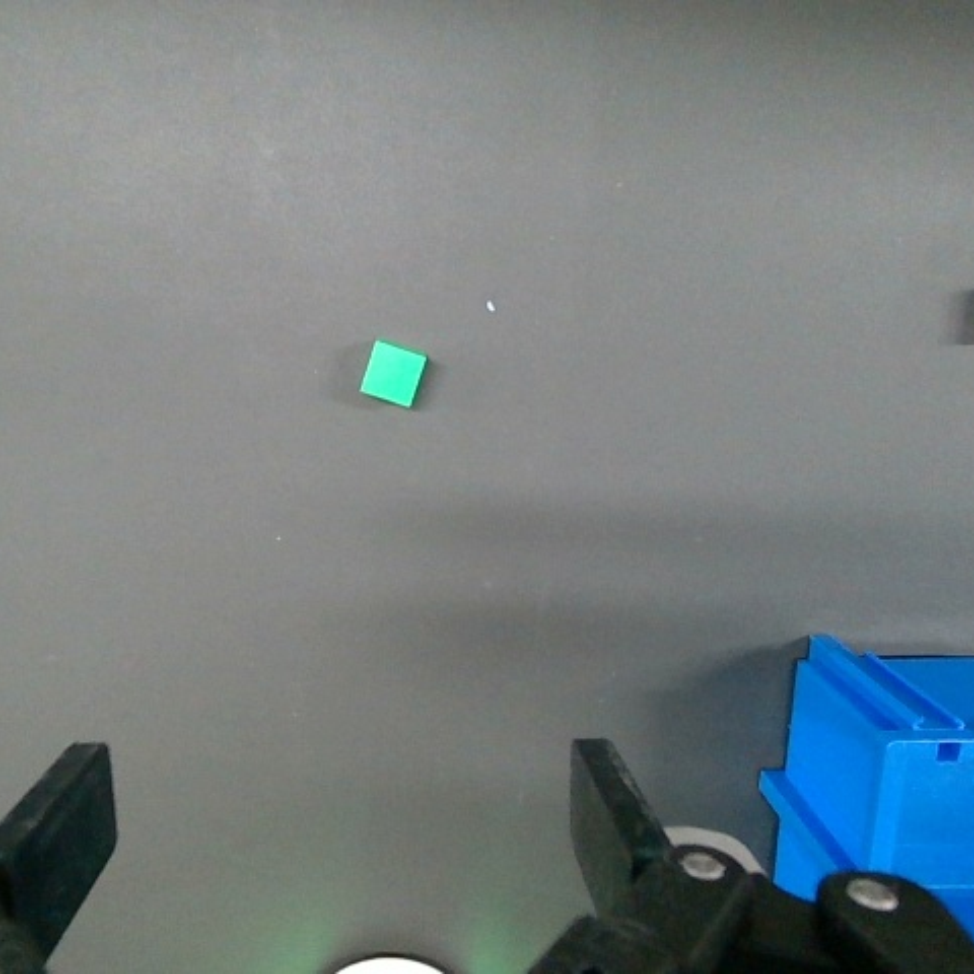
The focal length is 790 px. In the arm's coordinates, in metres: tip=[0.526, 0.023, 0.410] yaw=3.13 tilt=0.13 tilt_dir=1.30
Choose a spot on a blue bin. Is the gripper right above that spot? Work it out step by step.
Blue bin: at (889, 772)
Where the gripper would land: (397, 462)
Gap right in the picture ≈ 0.295 m
Gap up in the picture ≈ -0.170 m
Picture right, in the arm's axes = (cos(yaw), sin(yaw)) = (cos(3.13), sin(3.13)) = (-1.000, 0.012)
Picture up, in the arm's axes = (-sin(yaw), cos(yaw)) = (-0.012, -1.000)
Move = gap right · picture right + gap up · picture up = 0.295 · (-1.000, 0.012) + (-0.170) · (-0.012, -1.000) = (-0.293, 0.174) m
New position = tip + move = (0.526, 0.023) + (-0.293, 0.174) = (0.233, 0.197) m
Length of the move = √((-0.293)² + 0.174²) = 0.341 m
Lined up (within 0.02 m)? 0.341 ≥ 0.02, so no
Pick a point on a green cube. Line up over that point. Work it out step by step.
Green cube: at (394, 370)
Where the gripper would land: (397, 462)
Gap right in the picture ≈ -0.001 m
Gap up in the picture ≈ 0.066 m
Picture right, in the arm's axes = (cos(yaw), sin(yaw)) = (cos(3.13), sin(3.13)) = (-1.000, 0.012)
Picture up, in the arm's axes = (-sin(yaw), cos(yaw)) = (-0.012, -1.000)
Move = gap right · picture right + gap up · picture up = -0.001 · (-1.000, 0.012) + 0.066 · (-0.012, -1.000) = (0.000, -0.066) m
New position = tip + move = (0.526, 0.023) + (0.000, -0.066) = (0.526, -0.043) m
Length of the move = √(0.000² + (-0.066)²) = 0.066 m
Already lined up (within 0.02 m)? 0.066 ≥ 0.02, so no
